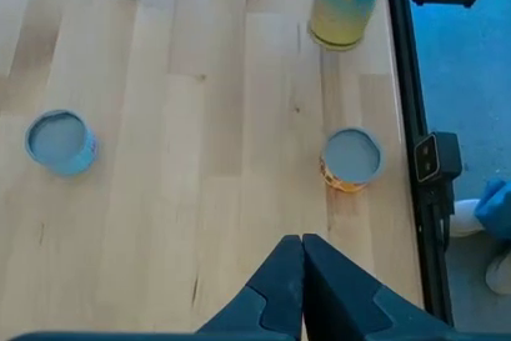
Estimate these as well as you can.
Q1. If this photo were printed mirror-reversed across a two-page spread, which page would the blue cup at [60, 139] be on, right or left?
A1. right

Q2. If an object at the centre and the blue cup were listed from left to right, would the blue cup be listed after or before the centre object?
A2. before

